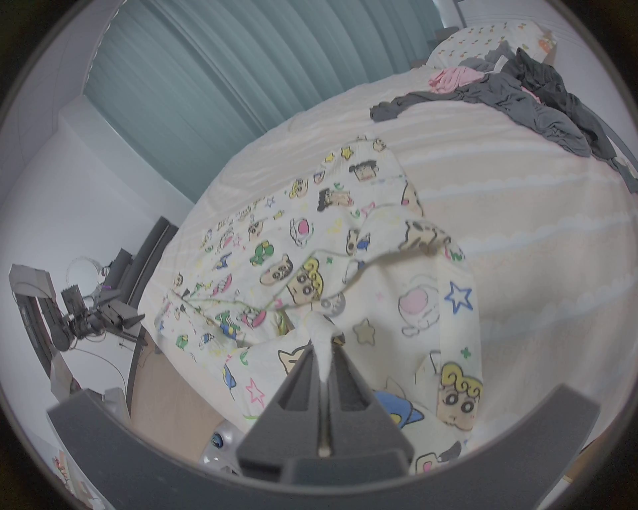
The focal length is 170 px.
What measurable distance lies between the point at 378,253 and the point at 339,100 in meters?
1.00

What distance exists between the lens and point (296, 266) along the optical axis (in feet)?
0.70

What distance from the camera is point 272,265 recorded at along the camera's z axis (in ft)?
0.78

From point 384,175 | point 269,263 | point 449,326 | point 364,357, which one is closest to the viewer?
point 449,326

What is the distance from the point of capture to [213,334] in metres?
0.21

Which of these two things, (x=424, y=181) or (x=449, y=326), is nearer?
(x=449, y=326)

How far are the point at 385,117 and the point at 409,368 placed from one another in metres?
0.46

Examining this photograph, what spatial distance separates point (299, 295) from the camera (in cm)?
17.2

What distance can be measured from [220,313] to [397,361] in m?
0.22

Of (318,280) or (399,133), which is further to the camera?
(399,133)

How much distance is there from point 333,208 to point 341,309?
132mm

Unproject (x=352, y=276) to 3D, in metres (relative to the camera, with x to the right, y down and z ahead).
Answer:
(0.031, 0.019, 0.156)

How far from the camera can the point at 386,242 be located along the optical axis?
13.3 cm

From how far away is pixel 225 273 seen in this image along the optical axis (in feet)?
0.96

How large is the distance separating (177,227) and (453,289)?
275.5 centimetres

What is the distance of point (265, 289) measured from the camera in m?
0.21

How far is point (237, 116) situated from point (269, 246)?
5.503ft

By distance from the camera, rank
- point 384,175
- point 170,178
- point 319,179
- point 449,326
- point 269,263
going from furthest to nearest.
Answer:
point 170,178 → point 319,179 → point 269,263 → point 384,175 → point 449,326

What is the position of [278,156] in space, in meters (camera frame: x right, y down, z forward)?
(-0.137, -0.337, 0.532)

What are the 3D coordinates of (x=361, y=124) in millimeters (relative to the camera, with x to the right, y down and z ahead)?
(109, -329, 362)

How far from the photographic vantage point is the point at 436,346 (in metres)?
0.10

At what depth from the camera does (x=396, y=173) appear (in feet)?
0.67
